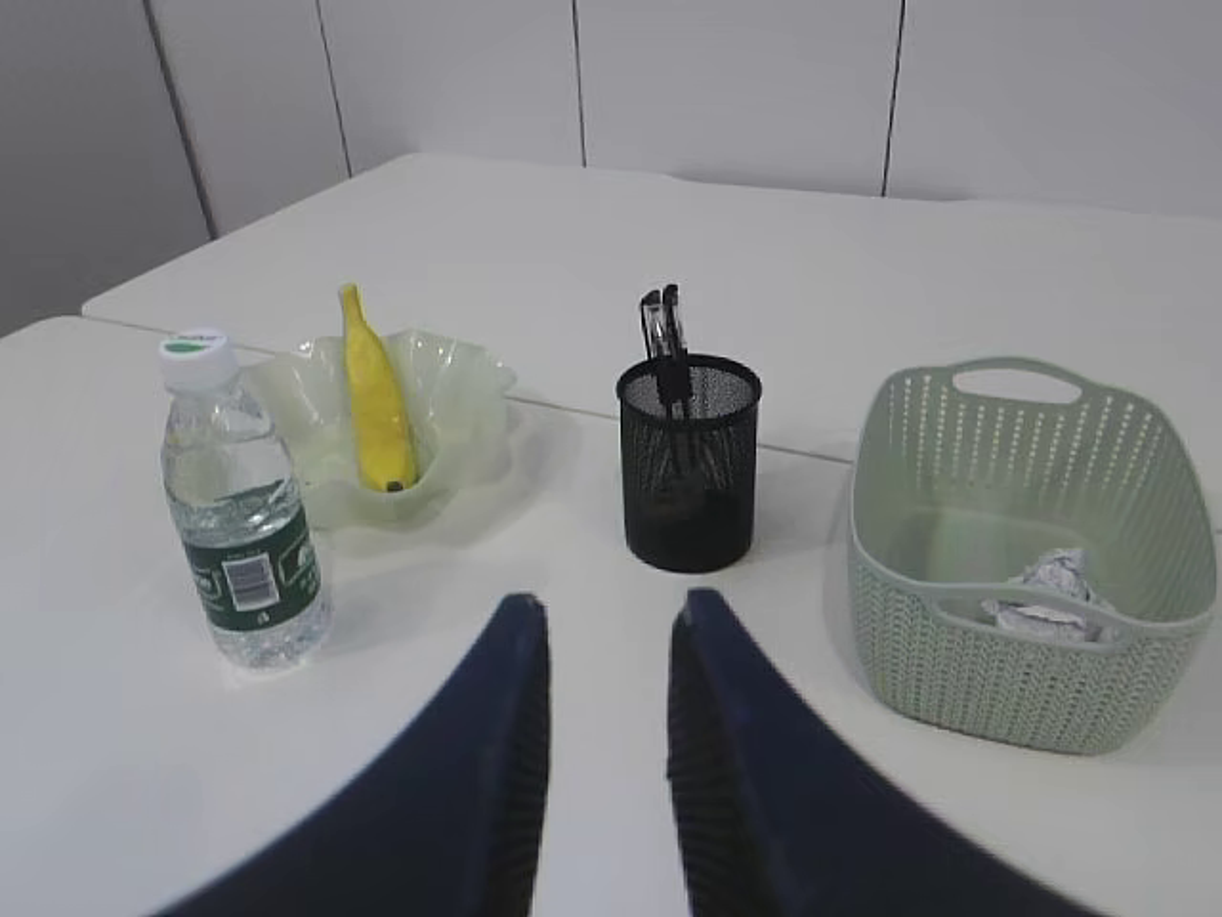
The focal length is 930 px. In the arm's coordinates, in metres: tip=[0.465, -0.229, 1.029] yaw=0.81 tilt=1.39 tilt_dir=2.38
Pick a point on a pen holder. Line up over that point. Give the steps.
Pen holder: at (690, 459)
Where the gripper would land: below the image
Offset right in the image ≈ 0.049 m
Offset up in the image ≈ 0.321 m
Image right, in the arm's axes = (cos(yaw), sin(yaw)) = (cos(0.81), sin(0.81)) = (0.689, 0.724)
Image up, in the arm's axes = (-sin(yaw), cos(yaw)) = (-0.724, 0.689)
Move = offset right · image right + offset up · image up = 0.049 · (0.689, 0.724) + 0.321 · (-0.724, 0.689) = (-0.199, 0.257) m
New position = tip + move = (0.465, -0.229) + (-0.199, 0.257) = (0.266, 0.028) m
Length of the move = √((-0.199)² + 0.257²) = 0.325 m
Lined up before moving (within 0.02 m)? 0.325 ≥ 0.02, so no
